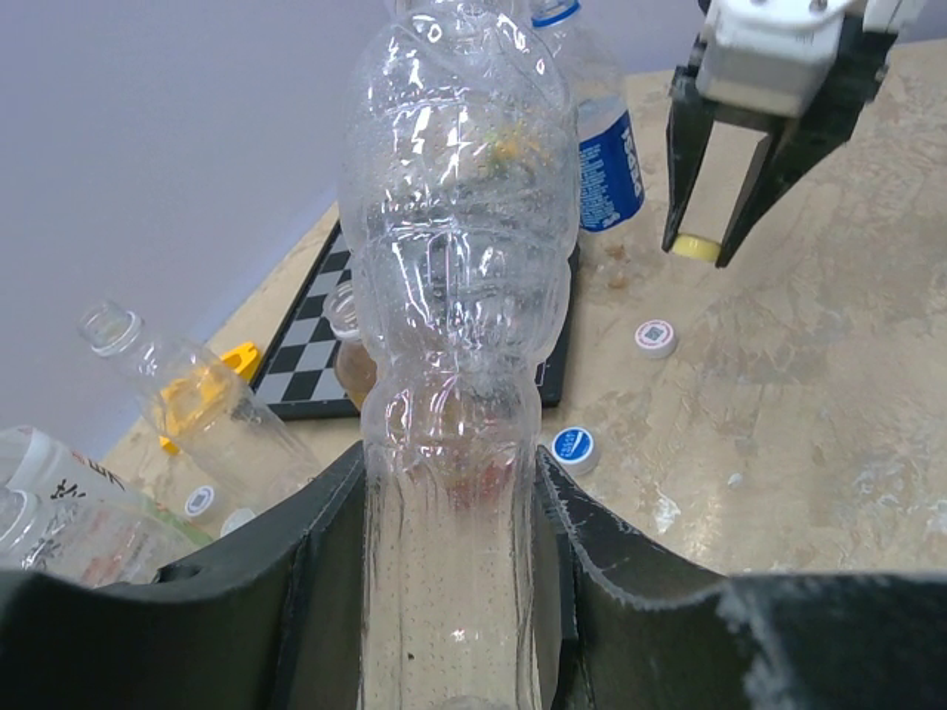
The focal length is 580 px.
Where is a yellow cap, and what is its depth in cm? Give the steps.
Pixel: (688, 244)
Opposite edges: (676, 242), (717, 252)
Size in pixels = sqrt((717 - 676)**2 + (252 - 242)**2) = 42 px
Real size ~ 2.5 cm
Distance = focal length * real size / size in pixels = 580 * 2.5 / 42 = 34.5 cm
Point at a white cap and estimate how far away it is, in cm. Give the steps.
Pixel: (577, 451)
Opposite edges: (559, 433), (593, 467)
Size in pixels = sqrt((593 - 559)**2 + (467 - 433)**2) = 48 px
Real size ~ 3.3 cm
Distance = focal length * real size / size in pixels = 580 * 3.3 / 48 = 39.9 cm
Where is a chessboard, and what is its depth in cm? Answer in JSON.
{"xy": [293, 380], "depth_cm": 53.6}
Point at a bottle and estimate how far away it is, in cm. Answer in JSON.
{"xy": [459, 191], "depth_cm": 10.9}
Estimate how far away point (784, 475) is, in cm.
34.2
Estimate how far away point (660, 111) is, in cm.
65.0
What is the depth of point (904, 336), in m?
0.371
